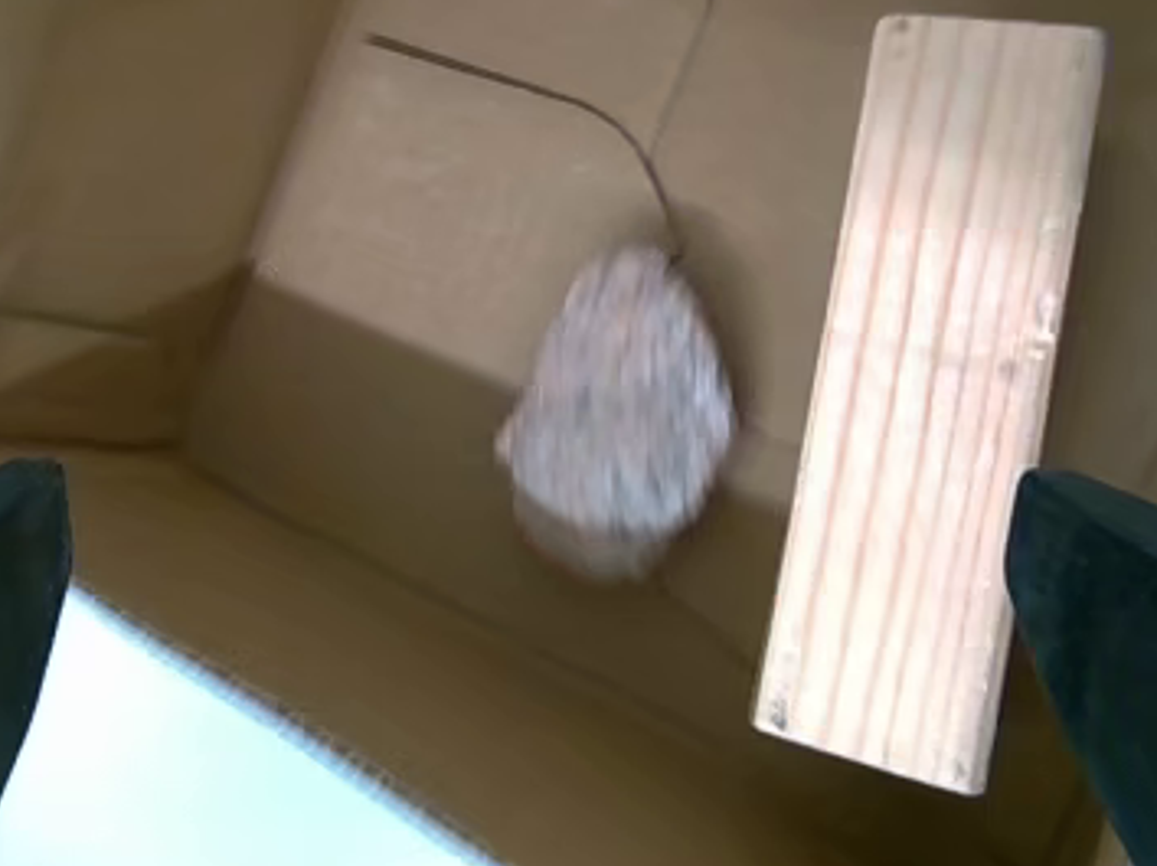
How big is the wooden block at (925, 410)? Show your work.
Real size ~ 12.4 cm
Opposite edges: (867, 762), (990, 24)
Apparent size = sqrt((990 - 867)**2 + (762 - 24)**2) = 748 px
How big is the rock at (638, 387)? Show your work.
Real size ~ 7.0 cm
Opposite edges: (560, 562), (685, 285)
Apparent size = sqrt((685 - 560)**2 + (562 - 285)**2) = 304 px
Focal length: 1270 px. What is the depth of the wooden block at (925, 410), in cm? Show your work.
Distance = focal length * real size / apparent size = 1270 * 12.4 / 748 = 21.1 cm
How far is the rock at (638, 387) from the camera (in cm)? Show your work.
Distance = focal length * real size / apparent size = 1270 * 7.0 / 304 = 29.2 cm
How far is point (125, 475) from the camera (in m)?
0.315
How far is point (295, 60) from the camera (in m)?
0.339
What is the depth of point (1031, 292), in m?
0.204
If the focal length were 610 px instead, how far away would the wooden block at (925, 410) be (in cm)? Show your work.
Distance = focal length * real size / apparent size = 610 * 12.4 / 748 = 10.1 cm
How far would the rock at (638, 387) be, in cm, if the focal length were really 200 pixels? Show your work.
Distance = focal length * real size / apparent size = 200 * 7.0 / 304 = 4.6 cm
